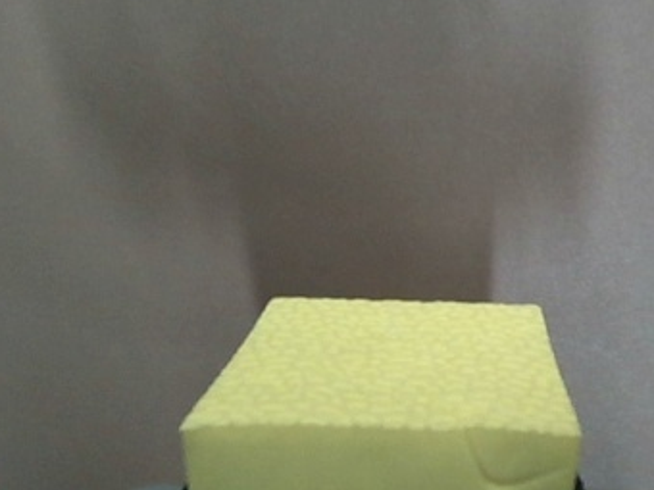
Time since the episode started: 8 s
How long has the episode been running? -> The episode has been running for 8 seconds.
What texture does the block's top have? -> The top of the block has a bumpy, pebbled texture.
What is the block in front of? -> A plain greyish surface
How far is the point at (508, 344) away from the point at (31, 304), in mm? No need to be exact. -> Around 161 mm.
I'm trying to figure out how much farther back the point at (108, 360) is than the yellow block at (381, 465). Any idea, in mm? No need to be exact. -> by 133 mm
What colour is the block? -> Yellow
